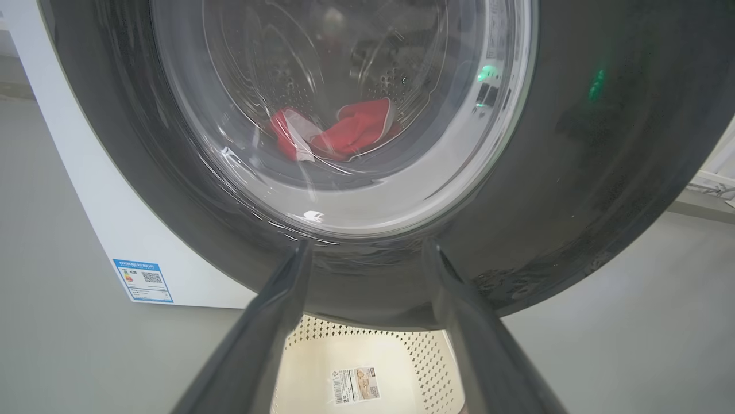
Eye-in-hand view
[request] What is the depth value of the point at [118, 313]? A rough figure will do.
[reply] Approximately 0.47 metres.
[request] which is deeper the point at [101, 371] or the point at [146, 328]
[reply] The point at [146, 328] sits farther back.
[request] Straight-line distance, the point at [403, 390] to the point at [126, 302]? A rough figure will do.
[reply] ~0.52 metres
[request] Please determine how far apart the point at [101, 371] and the point at [146, 328] are. A rough figure will do.
[reply] Around 0.08 metres.
[request] What's the camera depth reading for the point at [390, 399]? A rough figure will do.
[reply] 0.45 metres from the camera.
[request] I'm checking: the point at [124, 315] further than 0.7 metres from the camera? Yes or no?
[reply] No
[request] How far is the point at [403, 390] from where the picture was taken? A rough figure will do.
[reply] Estimated at 0.47 metres.
[request] camera to the point at [126, 302] distance pls
A rough figure will do.
[reply] Roughly 0.49 metres.
